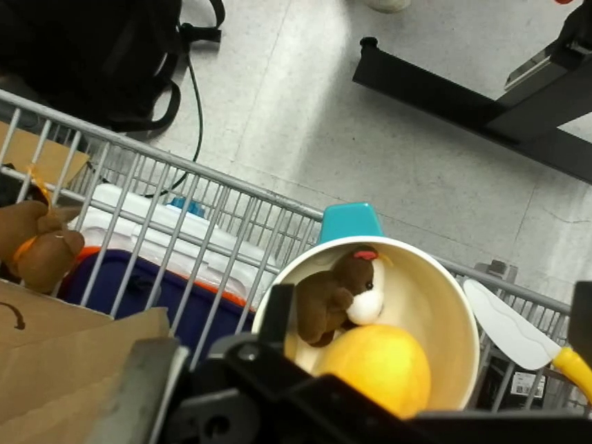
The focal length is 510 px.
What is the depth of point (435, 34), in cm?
103.7
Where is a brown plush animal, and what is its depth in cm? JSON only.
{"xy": [340, 292], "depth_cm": 28.2}
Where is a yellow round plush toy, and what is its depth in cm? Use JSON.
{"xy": [374, 356], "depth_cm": 27.7}
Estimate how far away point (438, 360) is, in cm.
29.6
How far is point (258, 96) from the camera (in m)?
1.03
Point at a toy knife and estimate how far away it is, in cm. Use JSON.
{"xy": [530, 349], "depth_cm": 33.3}
